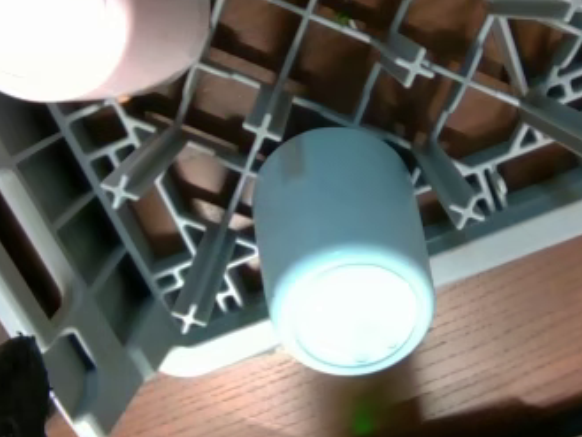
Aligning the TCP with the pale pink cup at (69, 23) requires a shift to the left.
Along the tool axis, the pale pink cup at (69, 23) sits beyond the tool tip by 9.1 centimetres.
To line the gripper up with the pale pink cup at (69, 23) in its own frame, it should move 7.0 centimetres to the left and 4.3 centimetres up.
